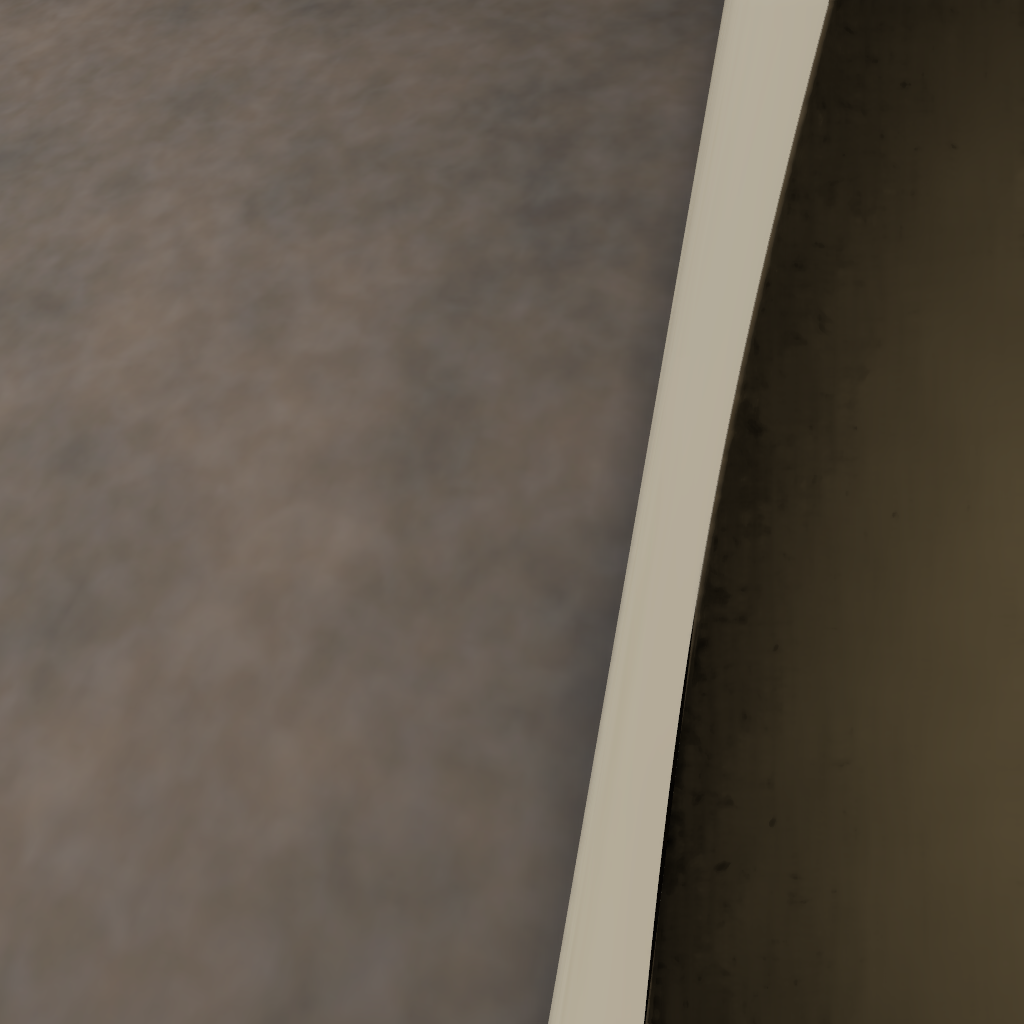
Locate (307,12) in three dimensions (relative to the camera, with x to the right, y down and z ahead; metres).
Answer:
(-0.334, -0.817, 0.956)

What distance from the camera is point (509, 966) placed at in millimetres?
394

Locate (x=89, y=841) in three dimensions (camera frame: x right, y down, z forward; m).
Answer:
(-0.331, 0.258, 0.458)

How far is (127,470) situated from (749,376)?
601 millimetres

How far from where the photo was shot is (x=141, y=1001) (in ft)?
1.34

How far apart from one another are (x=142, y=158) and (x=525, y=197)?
1.881 ft

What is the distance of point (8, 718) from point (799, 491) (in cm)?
64.5

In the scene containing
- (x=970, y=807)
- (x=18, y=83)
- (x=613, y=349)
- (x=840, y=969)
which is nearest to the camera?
(x=970, y=807)

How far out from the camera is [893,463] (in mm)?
150

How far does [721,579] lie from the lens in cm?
37.9

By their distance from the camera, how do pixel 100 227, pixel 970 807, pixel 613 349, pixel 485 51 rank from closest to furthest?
pixel 970 807, pixel 613 349, pixel 100 227, pixel 485 51

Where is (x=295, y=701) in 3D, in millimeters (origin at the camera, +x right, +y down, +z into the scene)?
(-180, 157, 486)

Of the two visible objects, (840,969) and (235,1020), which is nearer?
(840,969)

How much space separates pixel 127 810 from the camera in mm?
465

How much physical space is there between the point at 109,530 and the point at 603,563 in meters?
0.48

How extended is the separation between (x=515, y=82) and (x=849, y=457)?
85.9cm

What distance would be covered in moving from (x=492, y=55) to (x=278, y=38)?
0.37 meters

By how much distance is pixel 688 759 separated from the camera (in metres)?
0.39

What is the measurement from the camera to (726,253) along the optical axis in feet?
0.10

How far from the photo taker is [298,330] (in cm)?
66.1

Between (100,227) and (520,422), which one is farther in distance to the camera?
(100,227)

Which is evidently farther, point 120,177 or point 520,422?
point 120,177

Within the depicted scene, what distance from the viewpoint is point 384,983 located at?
398 mm
